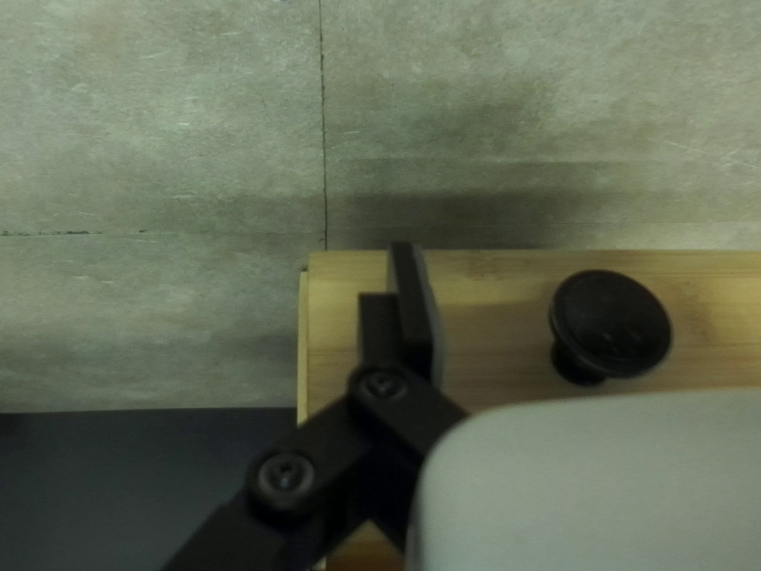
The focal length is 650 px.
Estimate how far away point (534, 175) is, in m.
0.30
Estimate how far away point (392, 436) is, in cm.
9.8
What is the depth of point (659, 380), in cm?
17.6
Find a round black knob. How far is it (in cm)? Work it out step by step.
Location: (609, 318)
Edge pixels: (551, 330), (670, 324)
Span in pixels = √((670 − 551)² + (330 − 324)²) = 119 px
True span ≈ 3.1 cm
Depth = focal length × true span / span in pixels = 650 × 3.1 / 119 = 16.9 cm
